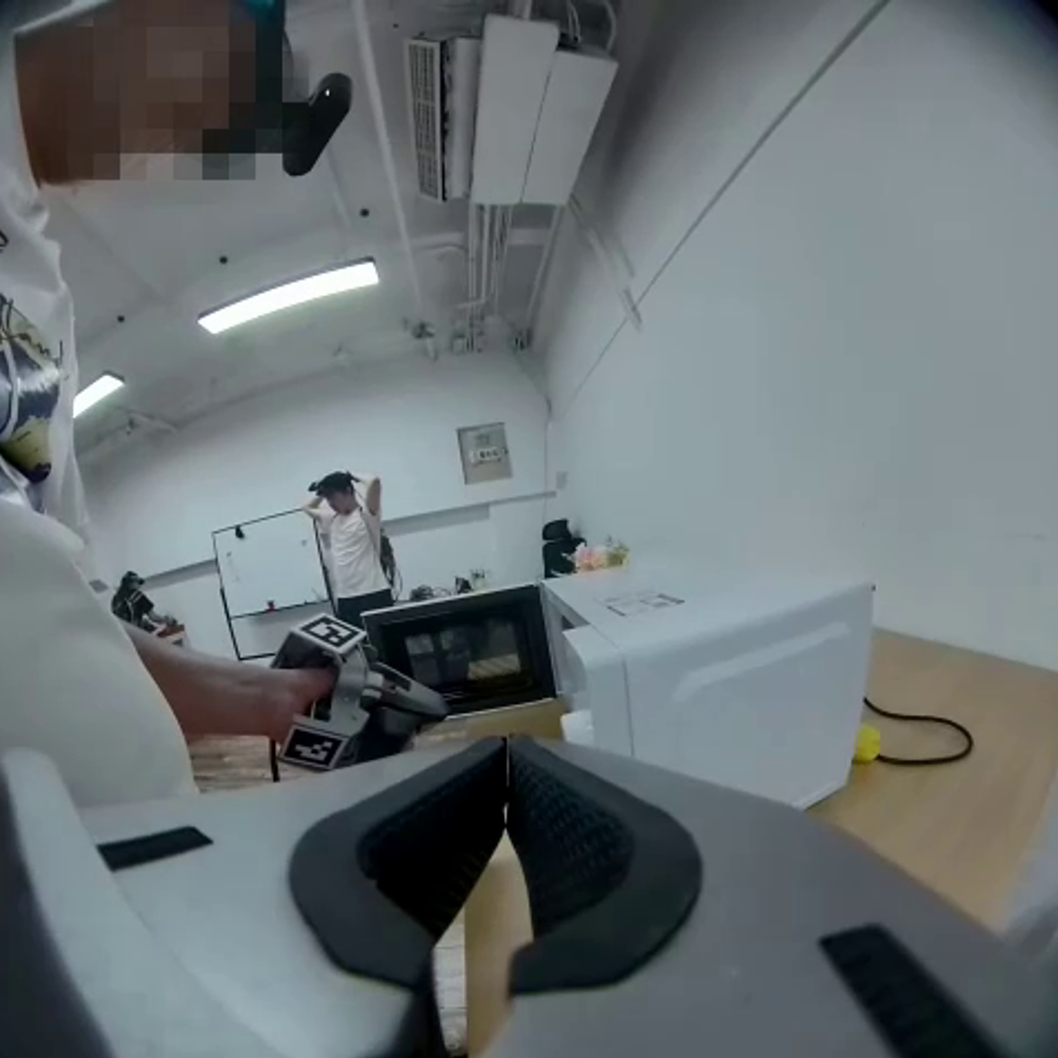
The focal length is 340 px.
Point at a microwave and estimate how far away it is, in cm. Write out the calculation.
Position in the image: (478, 650)
Edges: (450, 598), (469, 712)
Span in pixels = √((469 - 450)² + (712 - 598)²) = 116 px
Physical span ≈ 22.7 cm
Depth = focal length · physical span / span in pixels = 340 · 22.7 / 116 = 66.5 cm
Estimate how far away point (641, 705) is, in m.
0.22
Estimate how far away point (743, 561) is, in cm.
109.6
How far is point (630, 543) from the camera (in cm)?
202.1
